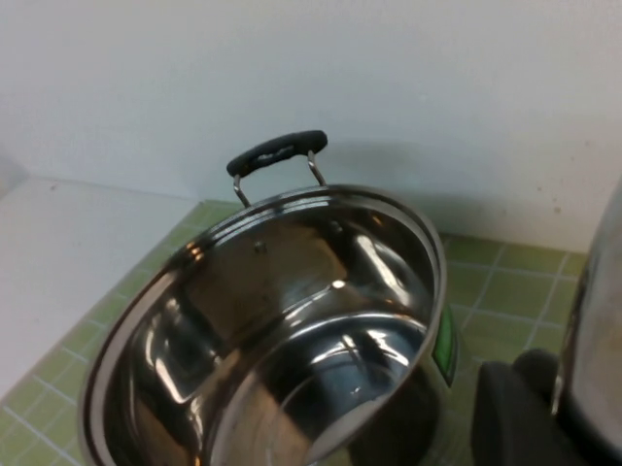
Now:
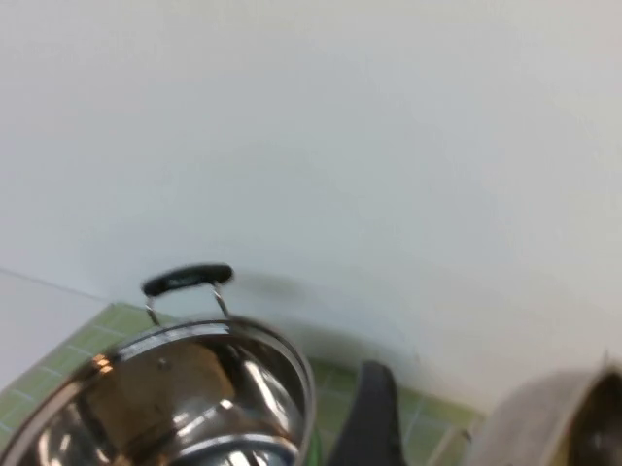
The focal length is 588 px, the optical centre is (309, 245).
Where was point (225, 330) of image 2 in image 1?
[327, 201]
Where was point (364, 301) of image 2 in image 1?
[489, 150]
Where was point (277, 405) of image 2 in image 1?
[395, 279]
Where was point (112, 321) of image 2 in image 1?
[202, 217]
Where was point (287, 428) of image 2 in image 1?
[407, 303]
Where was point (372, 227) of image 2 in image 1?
[499, 46]
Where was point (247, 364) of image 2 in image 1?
[357, 239]
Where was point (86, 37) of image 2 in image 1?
out of view
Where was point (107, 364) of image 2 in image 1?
[200, 252]
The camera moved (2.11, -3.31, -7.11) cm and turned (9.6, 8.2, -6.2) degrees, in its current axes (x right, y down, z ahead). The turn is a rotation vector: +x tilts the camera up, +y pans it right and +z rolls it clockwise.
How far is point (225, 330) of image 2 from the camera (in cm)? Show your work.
Match in image 1: (327, 201)
Lens distortion: small
With the camera's turn undone = (327, 201) rotated by (-9.6, -8.2, 6.2) degrees = (242, 297)
Parallax in y = 297 − 330 = -33 px
Pixels from centre = 297 − 245 = 52 px
Depth = (focal length × move down − pixels from centre × move ahead) ÷ parallax = (588 × (-3.31) − 52 × (-7.11)) ÷ (-33) = (-1946.28 − (-369.72)) ÷ (-33) = -1576.56 ÷ (-33) = 47.8 cm
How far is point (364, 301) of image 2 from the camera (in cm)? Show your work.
Match in image 1: (489, 150)
Lens distortion: small
With the camera's turn undone = (489, 150) rotated by (-9.6, -8.2, 6.2) degrees = (402, 265)
Parallax in x = 402 − 364 = 38 px
Pixels from centre = 402 − 309 = 93 px
Depth = (focal length × move right − pixels from centre × move ahead) ÷ parallax = (588 × 2.11 − 93 × (-7.11)) ÷ 38 = (1240.68 − (-661.23)) ÷ 38 = 1901.91 ÷ 38 = 50.1 cm
